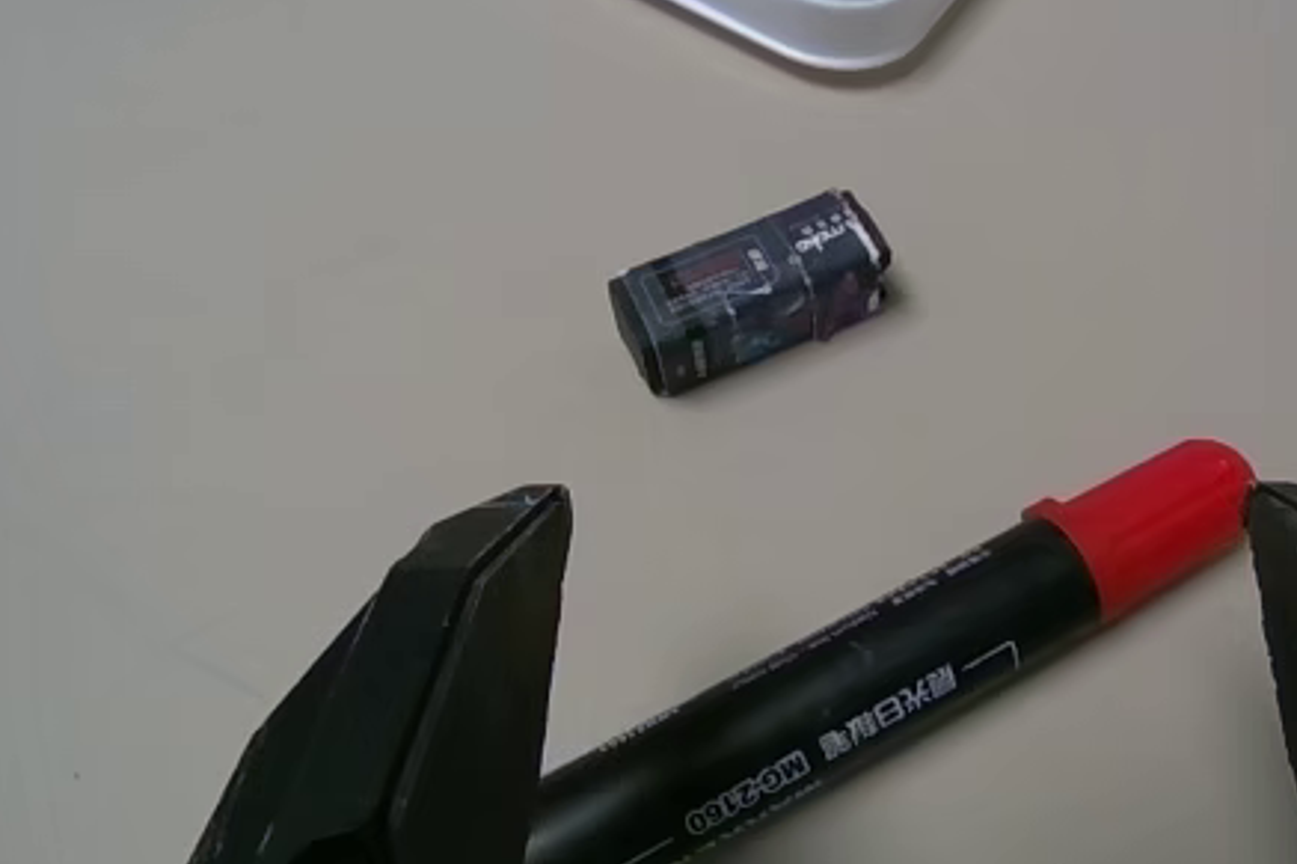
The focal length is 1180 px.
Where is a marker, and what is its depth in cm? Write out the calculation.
Position in the image: (903, 666)
Endpoints: (837, 625), (903, 745)
Size in pixels = √((903 − 837)² + (745 − 625)²) = 137 px
Real size ≈ 1.9 cm
Distance = focal length × real size ÷ size in pixels = 1180 × 1.9 ÷ 137 = 16.4 cm
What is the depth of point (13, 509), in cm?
17.2
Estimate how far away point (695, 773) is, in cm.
15.2
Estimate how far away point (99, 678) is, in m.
0.162
